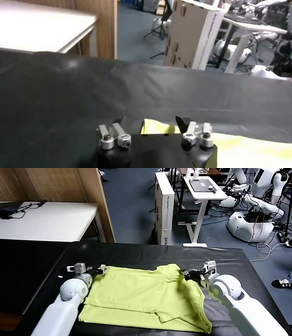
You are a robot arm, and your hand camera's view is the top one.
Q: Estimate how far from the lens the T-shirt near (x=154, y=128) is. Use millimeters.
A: about 241 mm
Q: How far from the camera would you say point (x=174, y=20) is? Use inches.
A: about 57.7 in
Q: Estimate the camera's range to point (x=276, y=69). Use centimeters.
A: about 179.0 cm
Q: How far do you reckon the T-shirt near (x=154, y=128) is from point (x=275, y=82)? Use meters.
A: about 0.383 m
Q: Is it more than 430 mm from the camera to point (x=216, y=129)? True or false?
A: false
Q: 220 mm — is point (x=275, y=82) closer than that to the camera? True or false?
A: false
